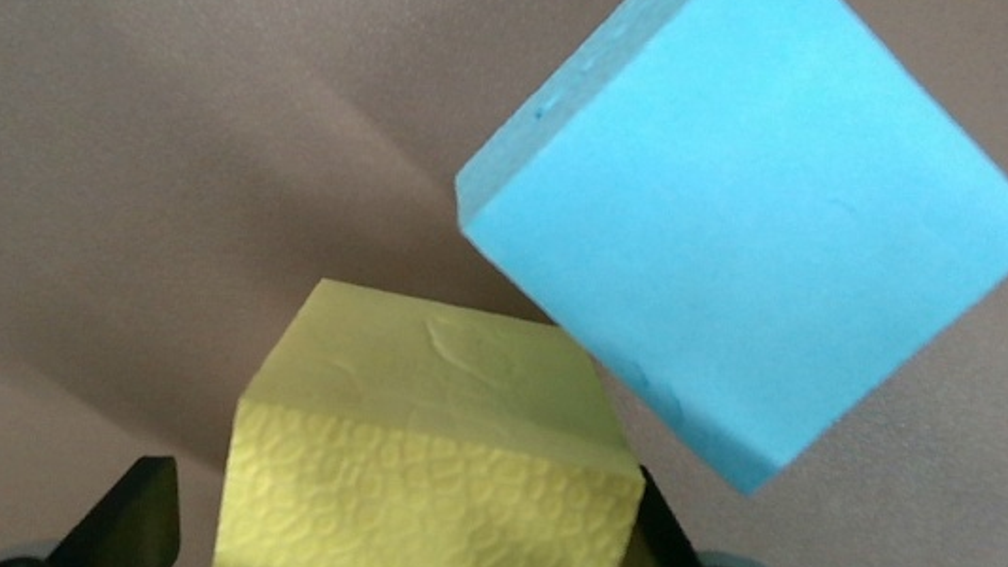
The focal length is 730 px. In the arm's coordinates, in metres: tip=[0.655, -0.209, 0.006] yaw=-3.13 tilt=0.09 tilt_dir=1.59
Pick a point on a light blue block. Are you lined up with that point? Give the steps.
Light blue block: pixel (756, 197)
Where the gripper would land: (397, 473)
Offset right in the image ~ 0.054 m
Offset up in the image ~ 0.075 m
Image right, in the arm's axes = (cos(yaw), sin(yaw)) = (cos(-3.13), sin(-3.13)) = (-1.000, -0.012)
Image up, in the arm's axes = (-sin(yaw), cos(yaw)) = (0.012, -1.000)
Move = offset right * image right + offset up * image up = 0.054 * (-1.000, -0.012) + 0.075 * (0.012, -1.000) = (-0.053, -0.076) m
New position = tip + move = (0.655, -0.209) + (-0.053, -0.076) = (0.602, -0.285) m
Distance to move = sqrt((-0.053)**2 + (-0.076)**2) = 0.093 m
Lined up (within 0.02 m)? 0.093 >= 0.02, so no
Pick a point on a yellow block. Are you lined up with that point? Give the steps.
Yellow block: pixel (425, 498)
Where the gripper would land: (397, 473)
Offset right in the image ~ 0.009 m
Offset up in the image ~ 0.031 m, after correcting for the viewing angle (in raw pixels, the point is below the landing spot)
Image right, in the arm's axes = (cos(yaw), sin(yaw)) = (cos(-3.13), sin(-3.13)) = (-1.000, -0.012)
Image up, in the arm's axes = (-sin(yaw), cos(yaw)) = (0.012, -1.000)
Move = offset right * image right + offset up * image up = 0.009 * (-1.000, -0.012) + 0.031 * (0.012, -1.000) = (-0.009, -0.031) m
New position = tip + move = (0.655, -0.209) + (-0.009, -0.031) = (0.646, -0.240) m
Distance to move = sqrt((-0.009)**2 + (-0.031)**2) = 0.032 m
Lined up (within 0.02 m)? 0.032 >= 0.02, so no
